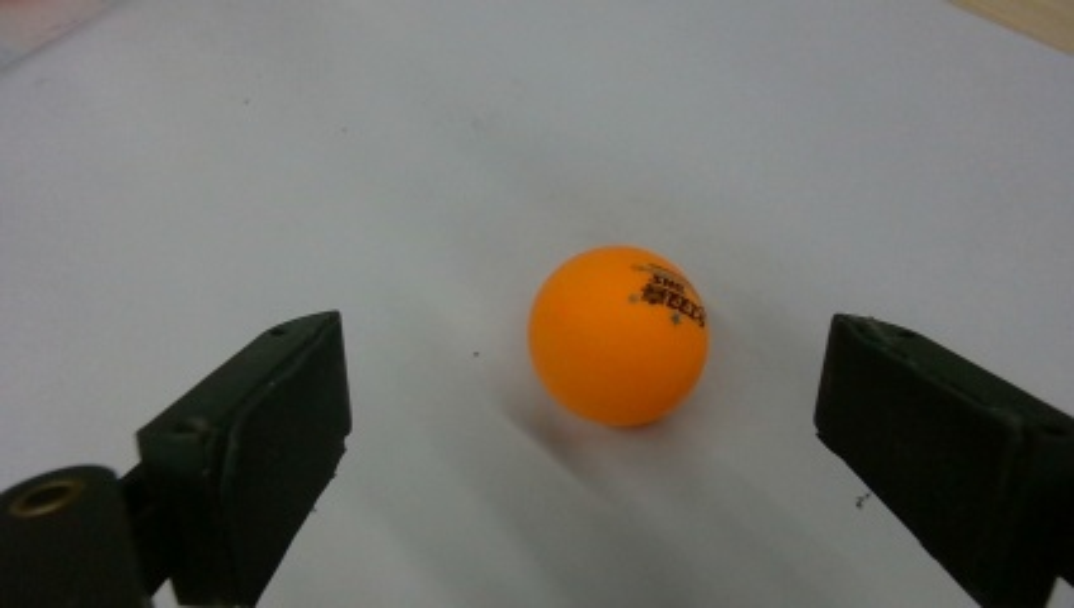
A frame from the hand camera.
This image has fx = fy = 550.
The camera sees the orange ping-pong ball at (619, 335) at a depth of 0.105 m.
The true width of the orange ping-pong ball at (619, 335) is 0.037 m.
